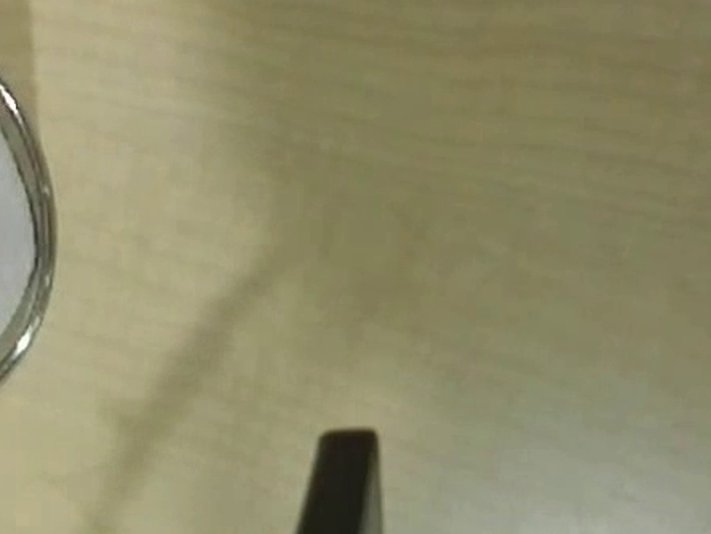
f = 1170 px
distance from camera to the spot at pixel (x=40, y=371)?

Approximately 41.3 cm

Report the depth value at the spot at pixel (x=697, y=253).

Approximately 34.8 cm

Please tell me the depth of the spot at pixel (x=468, y=392) as seen from the camera.

Approximately 37.4 cm

What's the depth to the spot at pixel (x=141, y=194)?

Approximately 39.3 cm

The spot at pixel (x=304, y=205) is how far from the camera?

Approximately 37.9 cm

Tell me the distance from the viewpoint to the spot at pixel (x=51, y=243).

Approximately 40.2 cm

what depth is the spot at pixel (x=286, y=381) at

Approximately 39.0 cm

